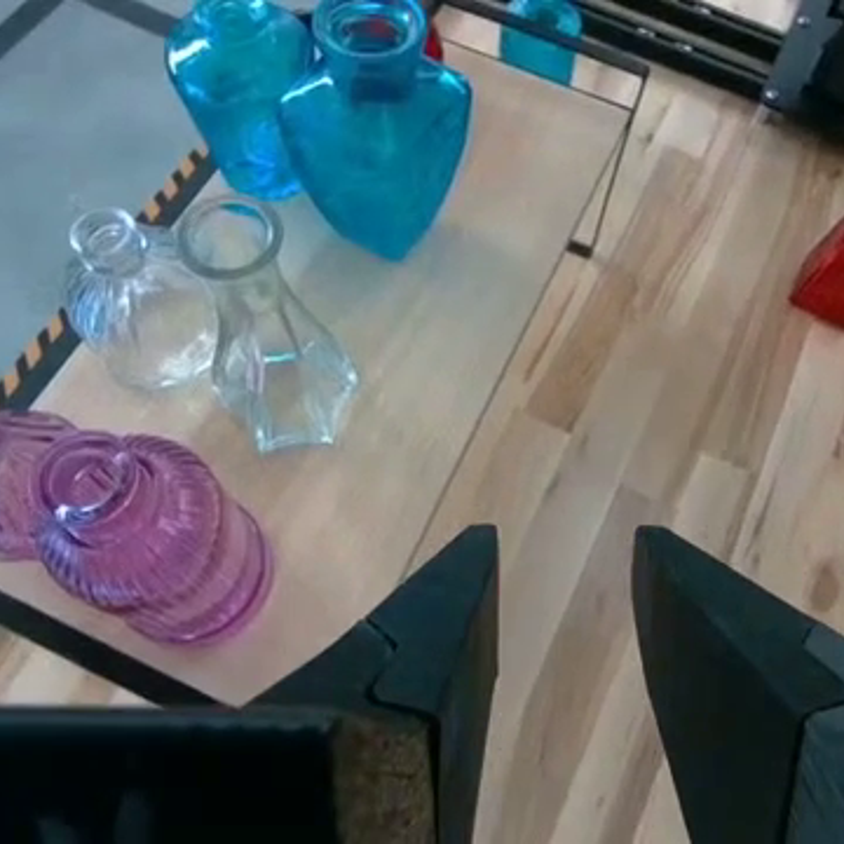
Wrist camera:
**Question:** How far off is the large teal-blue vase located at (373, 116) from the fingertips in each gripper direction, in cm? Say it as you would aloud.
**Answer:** Seven centimetres left, then seven centimetres up, then twenty-six centimetres forward

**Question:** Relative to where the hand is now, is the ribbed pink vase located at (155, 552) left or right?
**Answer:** Left

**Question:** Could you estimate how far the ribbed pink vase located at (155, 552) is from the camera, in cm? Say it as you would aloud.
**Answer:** Twenty-four centimetres

